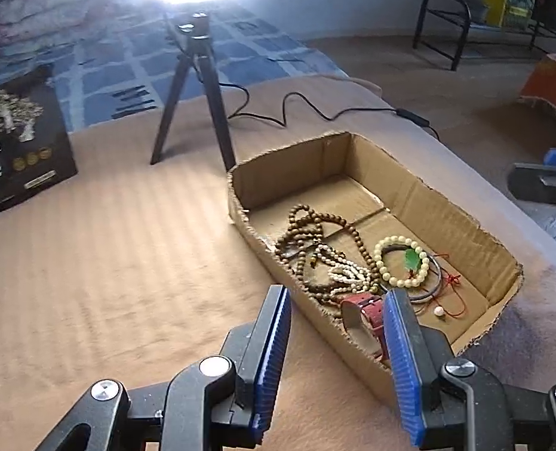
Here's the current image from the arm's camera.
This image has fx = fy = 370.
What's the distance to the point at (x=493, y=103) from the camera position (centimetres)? 137.9 cm or so.
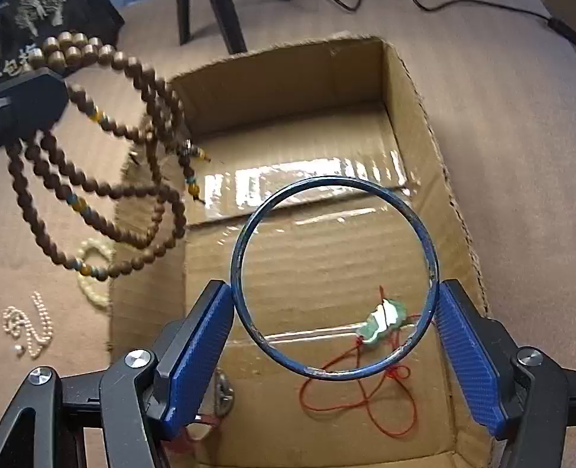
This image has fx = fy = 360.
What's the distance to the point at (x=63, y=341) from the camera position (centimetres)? 25.1 cm or so.
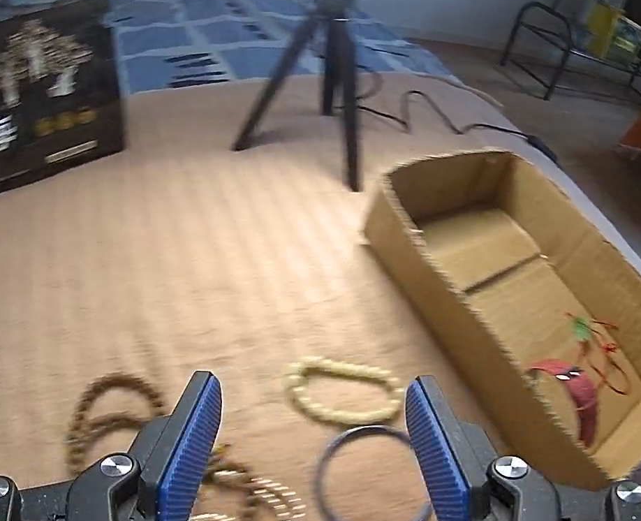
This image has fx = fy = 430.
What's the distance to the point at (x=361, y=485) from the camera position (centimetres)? 21.6 cm or so.
